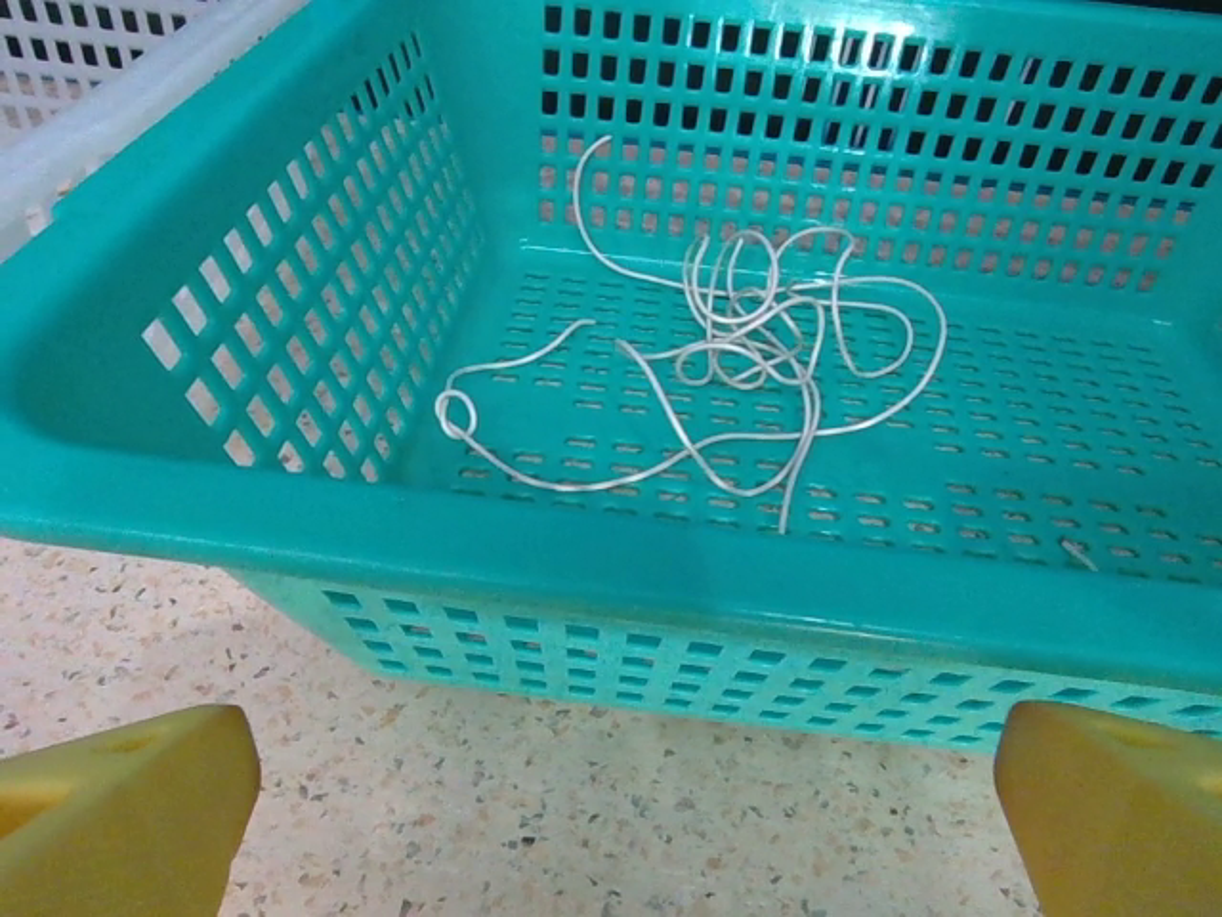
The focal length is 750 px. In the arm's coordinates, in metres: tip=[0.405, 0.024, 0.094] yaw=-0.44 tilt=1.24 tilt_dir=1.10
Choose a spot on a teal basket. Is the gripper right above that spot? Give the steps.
Teal basket: at (243, 316)
Where the gripper would land: below the image
Error right in the image ~ -0.079 m
Error up in the image ~ 0.092 m
Image right, in the arm's axes = (cos(yaw), sin(yaw)) = (cos(-0.44), sin(-0.44)) = (0.905, -0.426)
Image up, in the arm's axes = (-sin(yaw), cos(yaw)) = (0.426, 0.905)
Move = error right * image right + error up * image up = -0.079 * (0.905, -0.426) + 0.092 * (0.426, 0.905) = (-0.032, 0.117) m
New position = tip + move = (0.405, 0.024) + (-0.032, 0.117) = (0.373, 0.141) m
Distance to move = sqrt((-0.032)**2 + 0.117**2) = 0.121 m
Lined up (within 0.02 m)? 0.121 >= 0.02, so no
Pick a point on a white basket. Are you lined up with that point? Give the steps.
White basket: at (167, 39)
Where the gripper would land: below the image
Error right in the image ~ -0.111 m
Error up in the image ~ 0.159 m
Image right, in the arm's axes = (cos(yaw), sin(yaw)) = (cos(-0.44), sin(-0.44)) = (0.905, -0.426)
Image up, in the arm's axes = (-sin(yaw), cos(yaw)) = (0.426, 0.905)
Move = error right * image right + error up * image up = -0.111 * (0.905, -0.426) + 0.159 * (0.426, 0.905) = (-0.033, 0.191) m
New position = tip + move = (0.405, 0.024) + (-0.033, 0.191) = (0.372, 0.215) m
Distance to move = sqrt((-0.033)**2 + 0.191**2) = 0.194 m
Lined up (within 0.02 m)? 0.194 >= 0.02, so no
